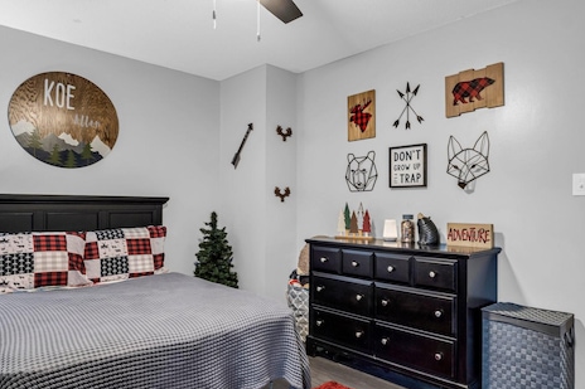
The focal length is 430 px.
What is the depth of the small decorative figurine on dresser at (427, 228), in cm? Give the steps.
Edges: (426, 215), (429, 246)
Physical span ≈ 21.5 cm
Apparent span = √((429 − 426)² + (246 − 215)²) = 31 px
Depth = focal length × physical span / apparent span = 430 × 21.5 / 31 = 298.2 cm
